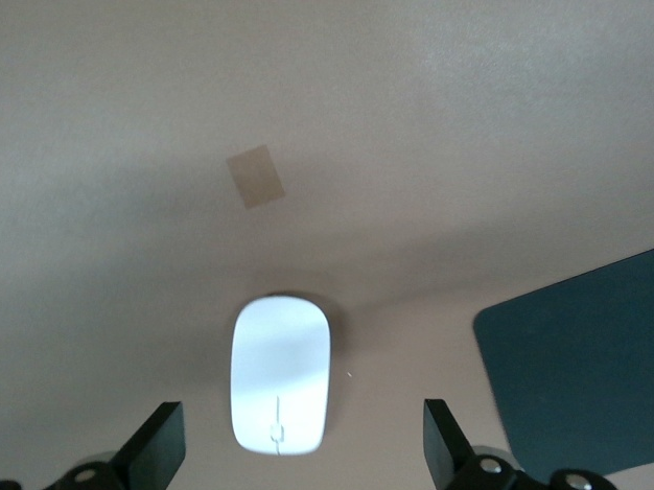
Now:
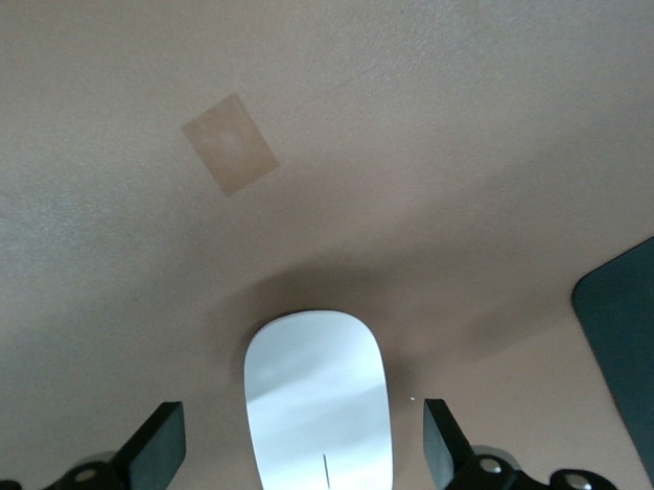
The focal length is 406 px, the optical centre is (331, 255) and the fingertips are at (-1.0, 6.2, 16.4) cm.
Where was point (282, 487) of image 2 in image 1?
[245, 413]
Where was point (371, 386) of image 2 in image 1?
[319, 355]
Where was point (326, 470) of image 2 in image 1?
[277, 408]
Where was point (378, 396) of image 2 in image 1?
[323, 364]
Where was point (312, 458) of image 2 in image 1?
[269, 396]
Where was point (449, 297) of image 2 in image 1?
[386, 305]
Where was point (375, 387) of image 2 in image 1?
[322, 357]
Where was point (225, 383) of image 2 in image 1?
[219, 335]
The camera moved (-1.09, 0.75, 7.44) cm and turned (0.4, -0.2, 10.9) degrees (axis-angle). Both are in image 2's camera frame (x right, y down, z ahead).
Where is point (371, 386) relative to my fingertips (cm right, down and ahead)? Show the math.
Same point in image 1: (319, 355)
Lens distortion: small
Without the rotation = (319, 355) rotated by (-0.4, 0.2, -10.9) degrees = (340, 358)
Disparity in x = 340 − 371 = -31 px
Pixels from centre = 340 − 331 = 9 px
Depth = (focal length × move right − pixels from centre × move ahead) / disparity = (406 × (-1.09) − 9 × 7.44) / (-31) = (-442.54 − 66.96) / (-31) = -509.5 / (-31) = 16.4 cm
Right of the camera = (x − centre x) × depth / focal length = (371 − 331) × 16.4 / 406 = 1.6 cm
Down from the camera = (y − centre y) × depth / focal length = (386 − 255) × 16.4 / 406 = 5.3 cm
Offset = (right, down, depth) − fingertips = (1.6, 5.3, 16.4) − (-1.0, 6.2, 16.4) = (2.6, -0.9, 0.0) cm
Between the fingers? maybe
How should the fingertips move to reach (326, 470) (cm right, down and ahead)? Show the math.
Same point in image 1: (277, 408)
Lens distortion: small
Without the rotation = (277, 408) rotated by (-0.4, 0.2, -10.9) degrees = (309, 419)
Disparity in y = 419 − 470 = -51 px
Pixels from centre = 419 − 255 = 164 px
Depth = (focal length × move down − pixels from centre × move ahead) / disparity = (406 × 0.75 − 164 × 7.44) / (-51) = (304.5 − 1220.16) / (-51) = -915.66 / (-51) = 18.0 cm
Right of the camera = (x − centre x) × depth / focal length = (326 − 331) × 18.0 / 406 = -0.2 cm
Down from the camera = (y − centre y) × depth / focal length = (470 − 255) × 18.0 / 406 = 9.5 cm
Offset = (right, down, depth) − fingertips = (-0.2, 9.5, 18.0) − (-1.0, 6.2, 16.4) = (0.8, 3.3, 1.6) cm
Between the fingers? no
